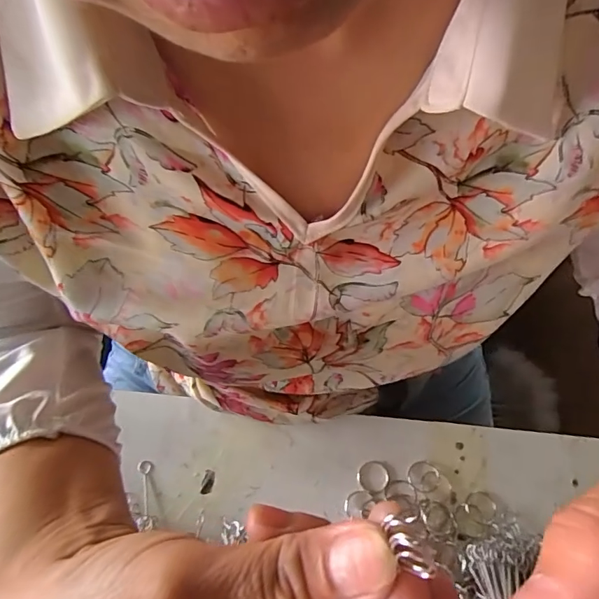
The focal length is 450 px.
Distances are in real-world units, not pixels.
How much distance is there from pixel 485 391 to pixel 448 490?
0.20 meters

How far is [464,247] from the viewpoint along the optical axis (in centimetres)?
20.9

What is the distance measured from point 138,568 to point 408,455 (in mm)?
297

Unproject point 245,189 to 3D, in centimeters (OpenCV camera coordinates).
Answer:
(-2.2, -4.6, 18.9)

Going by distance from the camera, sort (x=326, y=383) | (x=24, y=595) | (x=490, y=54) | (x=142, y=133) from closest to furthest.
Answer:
(x=24, y=595) < (x=490, y=54) < (x=142, y=133) < (x=326, y=383)

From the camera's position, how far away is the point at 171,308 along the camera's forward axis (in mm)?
221

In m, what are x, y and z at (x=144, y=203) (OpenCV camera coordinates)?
(-0.067, -0.042, 0.196)

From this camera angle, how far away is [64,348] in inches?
9.83

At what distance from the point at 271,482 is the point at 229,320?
200 millimetres

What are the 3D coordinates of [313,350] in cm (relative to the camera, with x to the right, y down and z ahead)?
(0.8, 2.9, 25.6)

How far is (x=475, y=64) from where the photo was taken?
15.2 cm

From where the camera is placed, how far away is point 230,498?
35.9 centimetres

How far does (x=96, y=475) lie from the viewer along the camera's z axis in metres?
0.19

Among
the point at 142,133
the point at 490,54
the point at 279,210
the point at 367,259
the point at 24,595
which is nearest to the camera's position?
the point at 24,595

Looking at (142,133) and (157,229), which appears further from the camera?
(157,229)

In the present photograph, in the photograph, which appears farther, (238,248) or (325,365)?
(325,365)

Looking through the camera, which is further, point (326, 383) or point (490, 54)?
point (326, 383)

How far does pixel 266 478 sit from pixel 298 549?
26.5cm

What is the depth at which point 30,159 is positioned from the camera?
0.18 meters

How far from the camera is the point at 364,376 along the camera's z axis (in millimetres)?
291

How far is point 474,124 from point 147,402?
1.060ft

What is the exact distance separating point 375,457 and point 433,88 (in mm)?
294

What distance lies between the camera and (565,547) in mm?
95
